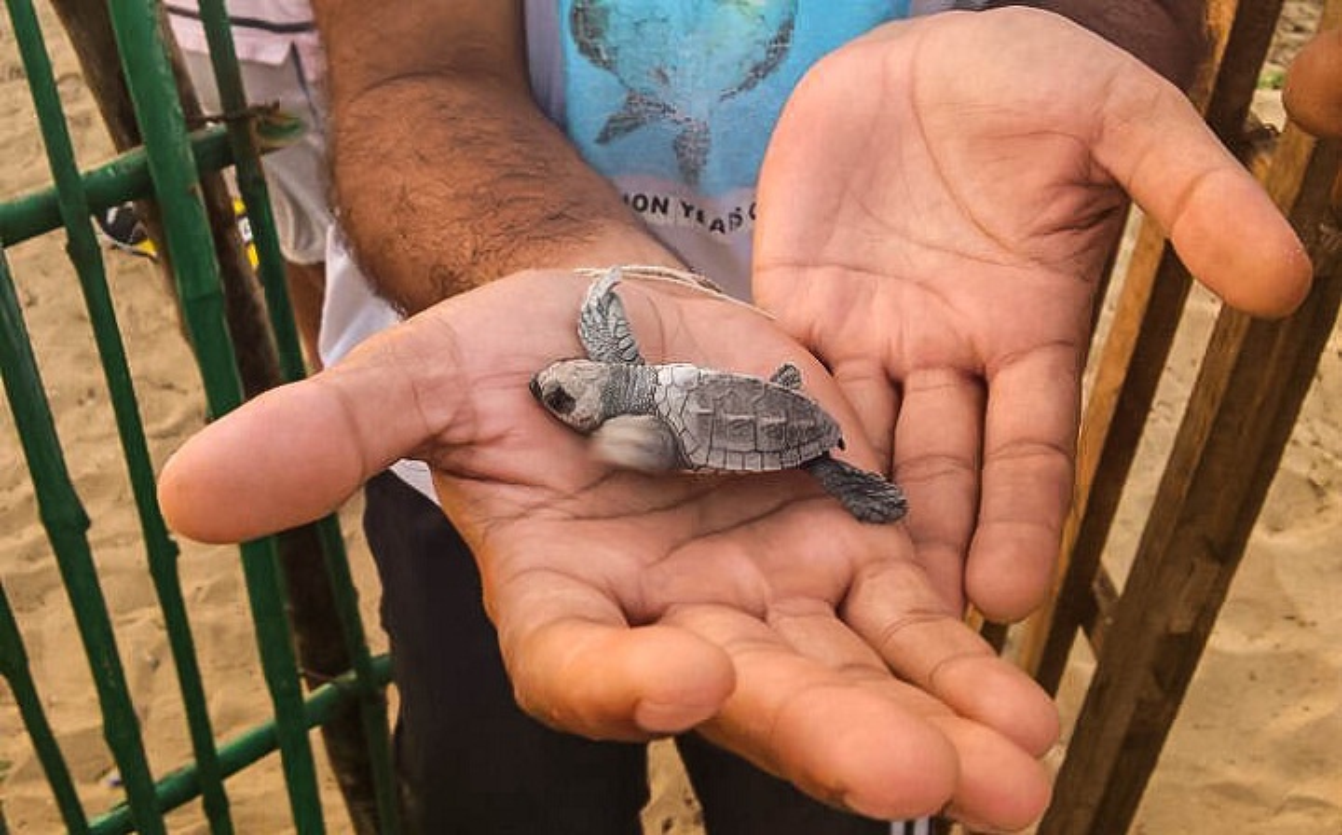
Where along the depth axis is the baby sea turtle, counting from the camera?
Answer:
Somewhere near 429 millimeters.
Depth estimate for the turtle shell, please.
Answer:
Roughly 427 millimeters.
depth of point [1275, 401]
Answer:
Its depth is about 488 millimeters.
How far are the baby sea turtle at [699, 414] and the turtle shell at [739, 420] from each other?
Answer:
About 9 millimeters.
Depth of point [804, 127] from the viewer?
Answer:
479 millimeters, roughly.
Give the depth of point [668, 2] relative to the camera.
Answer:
Its depth is about 504 millimeters.
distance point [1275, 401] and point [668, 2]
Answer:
Straight line: 175 millimeters.
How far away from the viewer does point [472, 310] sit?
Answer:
Maybe 418 millimeters.
